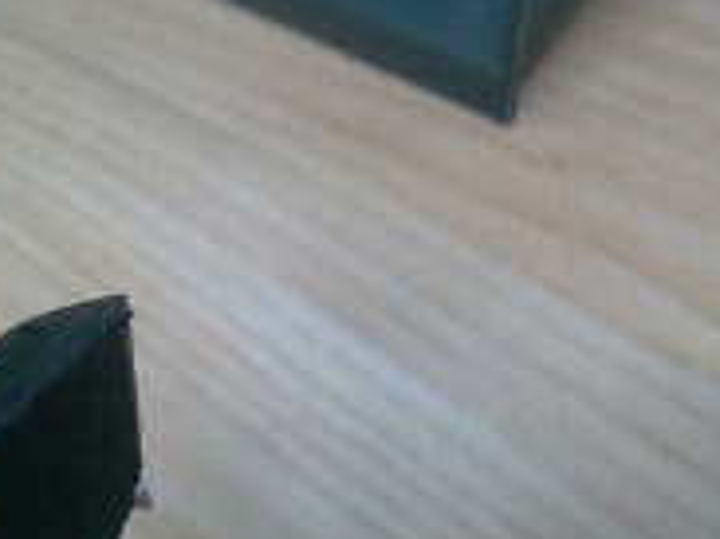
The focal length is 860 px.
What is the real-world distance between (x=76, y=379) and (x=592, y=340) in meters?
0.093

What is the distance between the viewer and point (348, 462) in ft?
0.431

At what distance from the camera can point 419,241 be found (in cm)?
15.9

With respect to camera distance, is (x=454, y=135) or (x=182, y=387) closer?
(x=182, y=387)

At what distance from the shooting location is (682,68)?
0.619 ft

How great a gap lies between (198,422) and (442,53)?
0.294ft

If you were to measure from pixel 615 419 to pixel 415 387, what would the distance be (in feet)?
0.107

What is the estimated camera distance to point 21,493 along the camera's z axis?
6.9 centimetres

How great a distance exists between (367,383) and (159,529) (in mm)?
39

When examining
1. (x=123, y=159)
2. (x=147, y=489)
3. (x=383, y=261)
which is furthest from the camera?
(x=123, y=159)

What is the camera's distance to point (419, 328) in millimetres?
147

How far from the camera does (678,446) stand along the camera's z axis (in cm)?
13.0

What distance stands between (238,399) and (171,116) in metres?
0.073

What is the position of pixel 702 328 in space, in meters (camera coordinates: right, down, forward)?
(0.059, 0.010, 0.144)

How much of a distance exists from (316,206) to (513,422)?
5.9 cm

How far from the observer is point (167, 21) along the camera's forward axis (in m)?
0.207

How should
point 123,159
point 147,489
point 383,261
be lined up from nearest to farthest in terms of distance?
1. point 147,489
2. point 383,261
3. point 123,159

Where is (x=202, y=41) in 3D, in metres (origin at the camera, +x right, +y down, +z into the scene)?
(-0.036, -0.052, 0.202)

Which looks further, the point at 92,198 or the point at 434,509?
the point at 92,198

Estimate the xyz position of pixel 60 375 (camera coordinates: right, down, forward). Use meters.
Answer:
(-0.026, 0.009, 0.075)

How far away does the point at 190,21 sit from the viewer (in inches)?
8.15

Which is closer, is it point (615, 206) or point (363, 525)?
point (363, 525)

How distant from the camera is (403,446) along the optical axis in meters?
0.133
